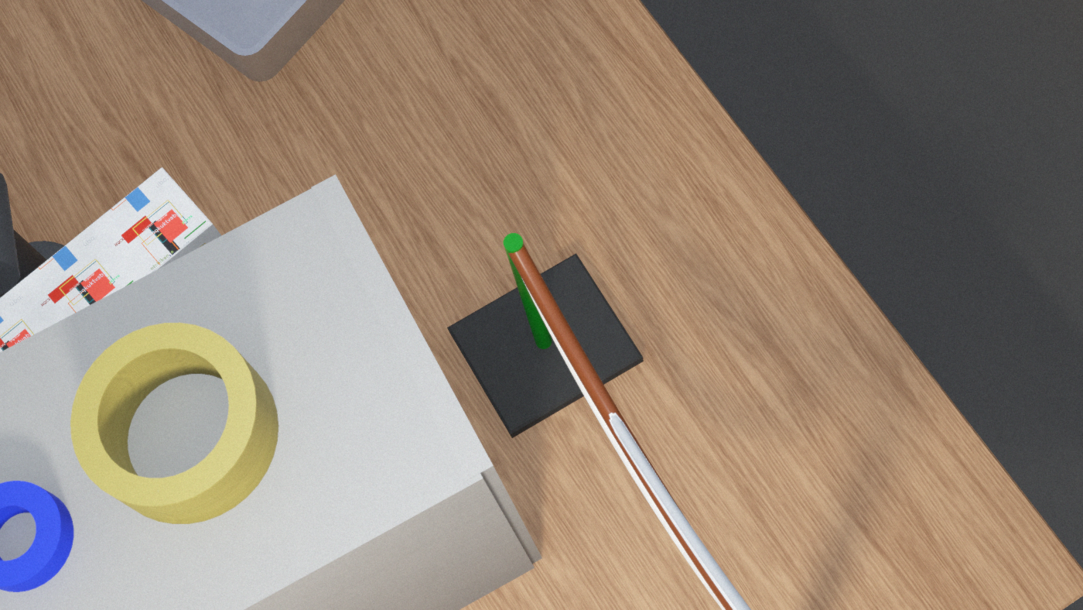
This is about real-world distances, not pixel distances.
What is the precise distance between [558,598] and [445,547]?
7.54 inches

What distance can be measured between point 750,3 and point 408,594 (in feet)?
2.81

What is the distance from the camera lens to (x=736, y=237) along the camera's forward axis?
3.951 feet

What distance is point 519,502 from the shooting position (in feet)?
3.76

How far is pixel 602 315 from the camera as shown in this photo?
1.18 m

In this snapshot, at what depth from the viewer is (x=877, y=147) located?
4.991ft

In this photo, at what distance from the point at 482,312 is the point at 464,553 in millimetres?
252

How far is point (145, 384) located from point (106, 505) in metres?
0.07

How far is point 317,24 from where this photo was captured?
1305mm

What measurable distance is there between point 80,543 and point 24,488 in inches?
1.79

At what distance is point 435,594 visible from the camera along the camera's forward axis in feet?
3.43

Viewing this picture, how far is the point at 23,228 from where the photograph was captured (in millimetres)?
1272

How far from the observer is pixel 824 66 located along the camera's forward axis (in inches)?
60.15

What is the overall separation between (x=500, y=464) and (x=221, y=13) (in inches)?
18.98

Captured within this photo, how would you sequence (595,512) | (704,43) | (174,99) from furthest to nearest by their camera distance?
1. (704,43)
2. (174,99)
3. (595,512)

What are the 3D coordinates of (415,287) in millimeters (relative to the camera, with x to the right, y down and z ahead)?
(-102, -14, 1217)

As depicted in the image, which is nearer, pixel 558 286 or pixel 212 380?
pixel 212 380

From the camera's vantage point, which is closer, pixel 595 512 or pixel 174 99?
pixel 595 512

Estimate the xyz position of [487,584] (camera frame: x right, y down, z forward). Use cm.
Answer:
(-3.9, 20.3, 109.8)

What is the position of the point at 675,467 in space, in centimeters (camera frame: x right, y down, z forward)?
(10.2, 12.3, 114.4)

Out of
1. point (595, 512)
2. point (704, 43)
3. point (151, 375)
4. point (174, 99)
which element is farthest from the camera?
point (704, 43)

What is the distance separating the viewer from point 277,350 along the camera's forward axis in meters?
0.91

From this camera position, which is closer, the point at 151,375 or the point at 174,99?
the point at 151,375
